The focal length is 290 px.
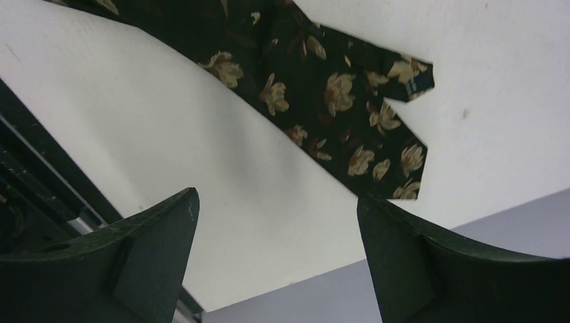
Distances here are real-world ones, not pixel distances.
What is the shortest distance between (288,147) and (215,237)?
119 millimetres

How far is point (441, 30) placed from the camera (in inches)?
8.32

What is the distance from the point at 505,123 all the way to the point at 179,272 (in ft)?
1.051

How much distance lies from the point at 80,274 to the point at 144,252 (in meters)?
0.029

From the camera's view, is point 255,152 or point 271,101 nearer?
point 271,101

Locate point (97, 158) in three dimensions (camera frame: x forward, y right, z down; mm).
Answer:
(209, -134, -2)

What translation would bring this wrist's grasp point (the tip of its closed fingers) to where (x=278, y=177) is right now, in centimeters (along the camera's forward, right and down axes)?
(10.9, -0.1, -0.4)

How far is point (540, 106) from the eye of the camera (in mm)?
281

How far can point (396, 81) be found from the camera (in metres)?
0.226

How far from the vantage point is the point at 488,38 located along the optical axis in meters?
0.224

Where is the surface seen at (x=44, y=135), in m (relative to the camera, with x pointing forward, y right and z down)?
(0.193, -0.159, -0.017)

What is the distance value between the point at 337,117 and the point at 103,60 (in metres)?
0.164

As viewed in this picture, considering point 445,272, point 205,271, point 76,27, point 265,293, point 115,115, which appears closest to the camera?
point 445,272

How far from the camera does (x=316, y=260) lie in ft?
1.142

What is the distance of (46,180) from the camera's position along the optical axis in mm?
213

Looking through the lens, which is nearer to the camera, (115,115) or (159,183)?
(115,115)

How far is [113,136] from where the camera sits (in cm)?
20.3

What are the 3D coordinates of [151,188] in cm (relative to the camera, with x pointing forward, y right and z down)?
(23.5, -10.6, 2.2)

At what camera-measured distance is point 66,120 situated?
189 millimetres

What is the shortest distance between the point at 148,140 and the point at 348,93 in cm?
15.2

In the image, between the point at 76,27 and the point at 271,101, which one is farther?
the point at 271,101

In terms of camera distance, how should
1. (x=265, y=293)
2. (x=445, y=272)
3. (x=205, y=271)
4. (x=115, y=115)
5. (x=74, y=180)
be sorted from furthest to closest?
(x=265, y=293)
(x=205, y=271)
(x=74, y=180)
(x=115, y=115)
(x=445, y=272)

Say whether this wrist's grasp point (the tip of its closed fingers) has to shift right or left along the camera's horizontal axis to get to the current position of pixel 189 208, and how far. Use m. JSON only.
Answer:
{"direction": "left", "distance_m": 0.040}

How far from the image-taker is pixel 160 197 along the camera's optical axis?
242mm

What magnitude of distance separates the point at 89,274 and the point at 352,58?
0.196 metres

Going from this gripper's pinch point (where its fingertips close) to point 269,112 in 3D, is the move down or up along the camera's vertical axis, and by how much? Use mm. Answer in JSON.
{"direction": "up", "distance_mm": 54}

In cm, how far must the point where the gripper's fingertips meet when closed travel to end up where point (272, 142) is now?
9.2
